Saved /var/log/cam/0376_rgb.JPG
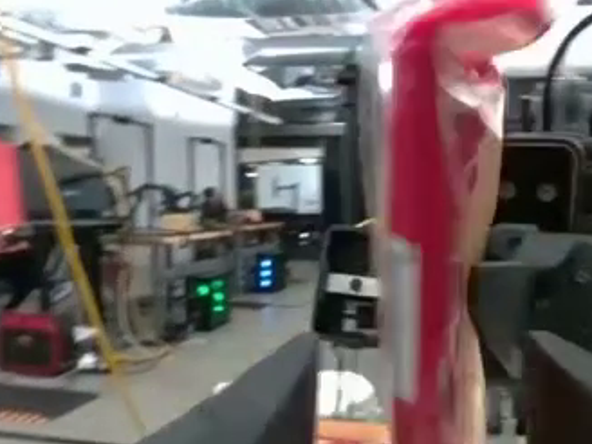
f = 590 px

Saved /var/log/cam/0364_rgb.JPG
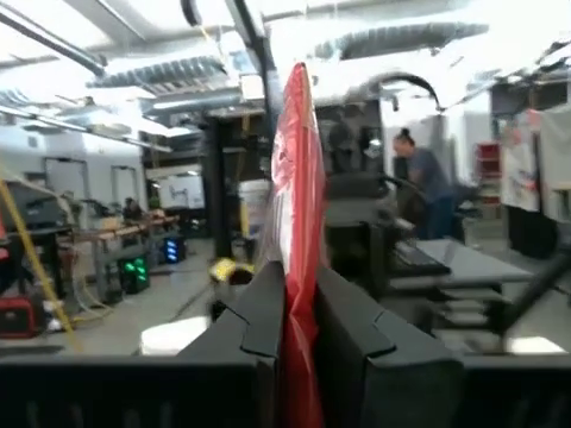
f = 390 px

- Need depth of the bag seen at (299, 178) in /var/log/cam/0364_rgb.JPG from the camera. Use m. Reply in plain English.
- Depth: 0.10 m.
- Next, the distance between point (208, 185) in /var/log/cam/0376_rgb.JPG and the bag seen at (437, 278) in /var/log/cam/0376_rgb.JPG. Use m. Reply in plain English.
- Just about 5.94 m.
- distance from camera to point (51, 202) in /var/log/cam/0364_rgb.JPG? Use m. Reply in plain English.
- About 4.06 m from the camera.
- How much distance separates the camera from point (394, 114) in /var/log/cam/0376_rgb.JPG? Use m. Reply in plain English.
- Roughly 0.10 m.
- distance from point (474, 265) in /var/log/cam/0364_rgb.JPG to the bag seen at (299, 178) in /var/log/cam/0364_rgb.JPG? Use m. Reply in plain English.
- Around 1.08 m.
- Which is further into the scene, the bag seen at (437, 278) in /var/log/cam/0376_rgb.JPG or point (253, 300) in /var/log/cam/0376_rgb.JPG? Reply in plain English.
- point (253, 300) in /var/log/cam/0376_rgb.JPG
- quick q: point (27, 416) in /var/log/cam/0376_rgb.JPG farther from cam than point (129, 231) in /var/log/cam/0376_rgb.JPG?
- no
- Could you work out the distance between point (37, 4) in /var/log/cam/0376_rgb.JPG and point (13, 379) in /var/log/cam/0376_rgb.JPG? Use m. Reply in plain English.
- They're about 3.22 m apart.
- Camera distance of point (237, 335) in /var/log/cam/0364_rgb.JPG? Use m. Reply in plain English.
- The camera is 0.06 m from point (237, 335) in /var/log/cam/0364_rgb.JPG.
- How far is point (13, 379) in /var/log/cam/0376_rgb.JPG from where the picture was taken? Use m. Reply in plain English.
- That's 3.81 m.
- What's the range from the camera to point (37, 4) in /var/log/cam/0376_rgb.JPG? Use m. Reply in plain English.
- The depth is 5.33 m.
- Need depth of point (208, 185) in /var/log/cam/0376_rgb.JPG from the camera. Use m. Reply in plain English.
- Roughly 5.97 m from the viewpoint.
